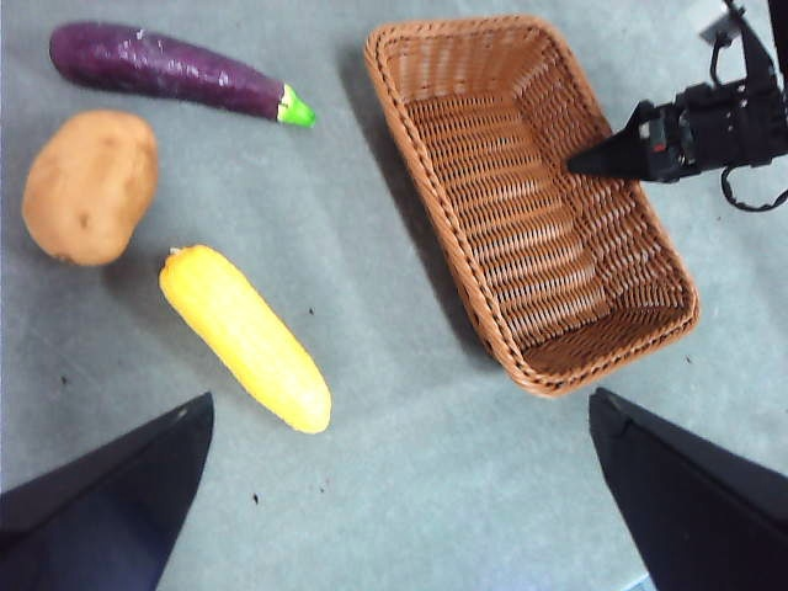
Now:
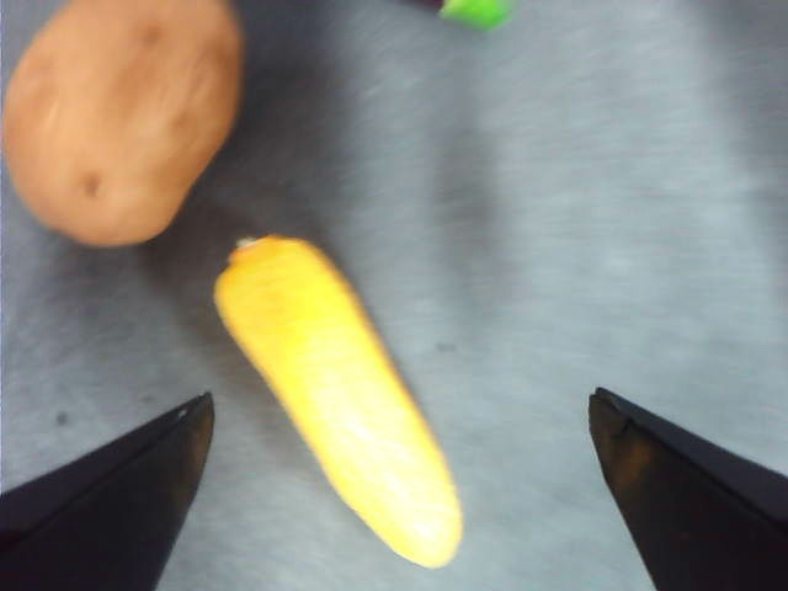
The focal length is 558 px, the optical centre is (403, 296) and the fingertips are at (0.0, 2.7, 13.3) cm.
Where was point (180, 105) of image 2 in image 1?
[129, 174]
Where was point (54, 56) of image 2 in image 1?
[57, 155]
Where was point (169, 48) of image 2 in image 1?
[120, 147]
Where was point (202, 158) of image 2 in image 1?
[141, 207]
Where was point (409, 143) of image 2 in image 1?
[266, 196]
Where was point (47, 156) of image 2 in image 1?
[58, 207]
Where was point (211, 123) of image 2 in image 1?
[145, 186]
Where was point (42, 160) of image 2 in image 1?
[55, 210]
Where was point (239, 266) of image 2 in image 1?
[172, 262]
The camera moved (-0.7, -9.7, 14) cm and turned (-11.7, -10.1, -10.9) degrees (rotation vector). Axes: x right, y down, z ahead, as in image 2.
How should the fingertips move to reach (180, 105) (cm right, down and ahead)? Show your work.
In image 1: (129, 174)
Lens distortion: small
Corrected for the turn = (129, 174) rotated by (11.7, 10.1, 10.9) degrees = (265, 18)
Parallax in y = 18 - 105 = -87 px
Pixels from centre = 18 - 296 = -278 px
Depth = (focal length × move down - pixels from centre × move ahead) / parallax = (558 × (-9.7) - (-278) × 14) / (-87) = (-5412.6 - (-3892)) / (-87) = -1520.6 / (-87) = 17.5 cm
Right of the camera = (x - centre x) × depth / focal length = (180 - 403) × 17.5 / 558 = -7.0 cm
Down from the camera = (y - centre y) × depth / focal length = (105 - 296) × 17.5 / 558 = -6.0 cm
Offset = (right, down, depth) - fingertips = (-7.0, -6.0, 17.5) - (0.0, 2.7, 13.3) = (-7.0, -8.7, 4.2) cm
Between the fingers? no
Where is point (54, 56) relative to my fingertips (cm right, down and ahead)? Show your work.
In image 1: (57, 155)
Lens distortion: small
Corrected for the turn = (57, 155) rotated by (11.7, 10.1, 10.9) degrees = (201, -12)
Parallax in x = 201 - 54 = 147 px
Pixels from centre = 201 - 403 = -202 px
Depth = (focal length × move right - pixels from centre × move ahead) / parallax = (558 × (-0.7) - (-202) × 14) / 147 = (-390.6 - (-2828)) / 147 = 2437.4 / 147 = 16.6 cm
Right of the camera = (x - centre x) × depth / focal length = (54 - 403) × 16.6 / 558 = -10.4 cm
Down from the camera = (y - centre y) × depth / focal length = (56 - 296) × 16.6 / 558 = -7.1 cm
Offset = (right, down, depth) - fingertips = (-10.4, -7.1, 16.6) - (0.0, 2.7, 13.3) = (-10.4, -9.8, 3.3) cm
Between the fingers? no
